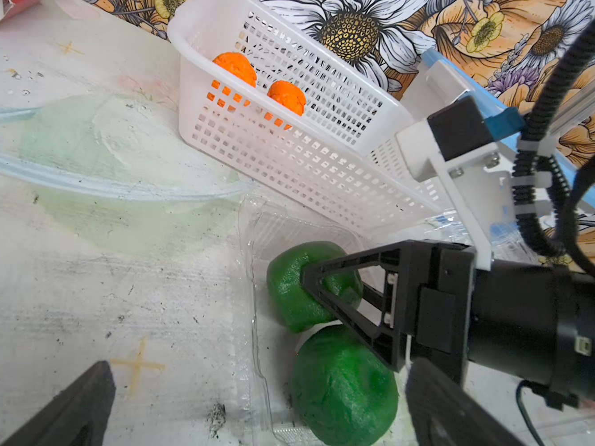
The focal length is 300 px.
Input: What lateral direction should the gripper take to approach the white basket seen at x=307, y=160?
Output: Right
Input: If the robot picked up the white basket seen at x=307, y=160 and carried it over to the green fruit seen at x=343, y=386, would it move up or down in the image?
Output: Down
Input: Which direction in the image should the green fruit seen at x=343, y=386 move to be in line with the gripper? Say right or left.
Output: Left
